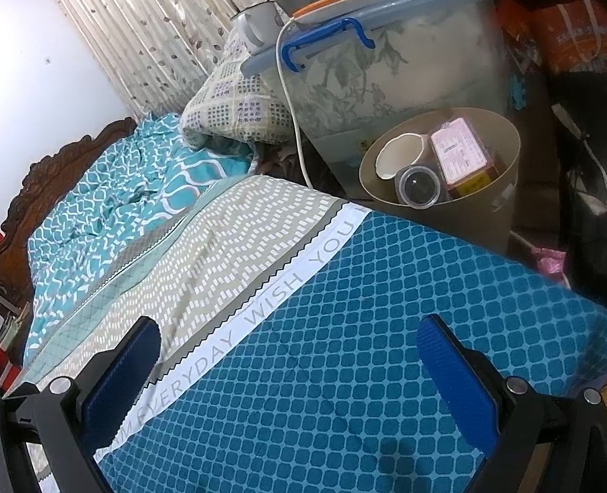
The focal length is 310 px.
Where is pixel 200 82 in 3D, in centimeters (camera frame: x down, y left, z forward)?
(-92.0, 56.8, 152.6)

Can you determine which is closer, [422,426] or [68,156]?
[422,426]

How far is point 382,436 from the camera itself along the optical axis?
161 millimetres

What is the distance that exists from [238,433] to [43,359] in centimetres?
62.2

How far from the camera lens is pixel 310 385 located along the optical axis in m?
0.212

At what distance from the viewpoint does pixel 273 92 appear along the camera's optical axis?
621 millimetres

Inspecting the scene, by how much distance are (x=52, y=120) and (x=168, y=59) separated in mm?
1121

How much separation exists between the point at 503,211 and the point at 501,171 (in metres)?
0.078

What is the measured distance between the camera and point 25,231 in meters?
1.564

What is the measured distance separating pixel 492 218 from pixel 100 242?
3.851ft

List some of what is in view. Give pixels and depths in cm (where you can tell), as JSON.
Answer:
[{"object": "tan trash bin", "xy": [500, 208], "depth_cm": 29.8}, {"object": "clear plastic bottle", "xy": [416, 185]}, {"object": "paper cup", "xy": [396, 155], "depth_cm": 39.7}, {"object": "pink-labelled box", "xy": [459, 147], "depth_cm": 31.5}]

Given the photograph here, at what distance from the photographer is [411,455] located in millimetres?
143

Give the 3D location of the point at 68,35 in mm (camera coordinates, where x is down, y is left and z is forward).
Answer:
(-1680, 1861, 1550)

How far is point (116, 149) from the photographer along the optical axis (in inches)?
74.62

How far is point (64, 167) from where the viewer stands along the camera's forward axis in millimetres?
1744

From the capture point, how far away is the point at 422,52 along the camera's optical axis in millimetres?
349

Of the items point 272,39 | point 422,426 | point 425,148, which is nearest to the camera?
point 422,426
